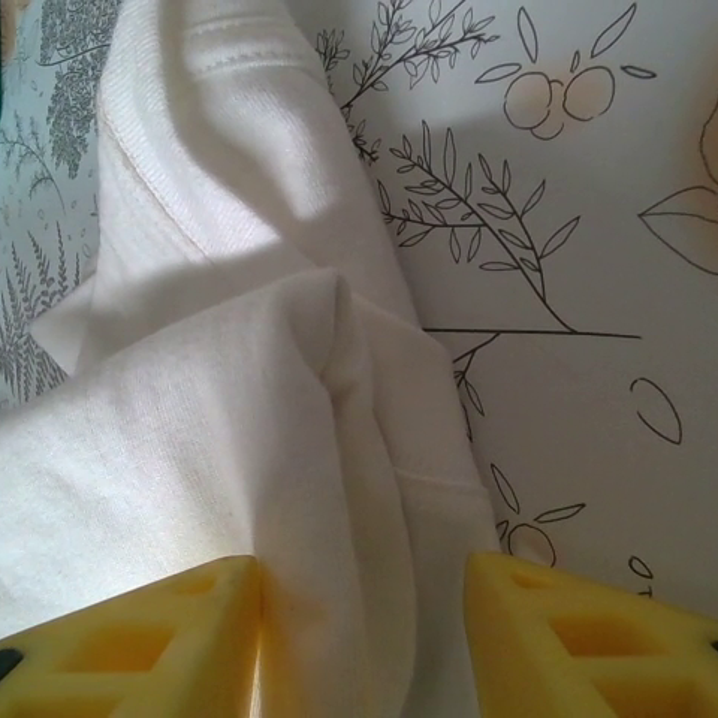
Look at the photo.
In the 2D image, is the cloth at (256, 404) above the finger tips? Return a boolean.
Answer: true
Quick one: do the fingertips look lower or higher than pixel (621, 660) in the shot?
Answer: higher
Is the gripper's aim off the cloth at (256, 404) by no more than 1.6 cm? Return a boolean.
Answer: false
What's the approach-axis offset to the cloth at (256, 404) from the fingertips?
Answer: approx. 0.015 m
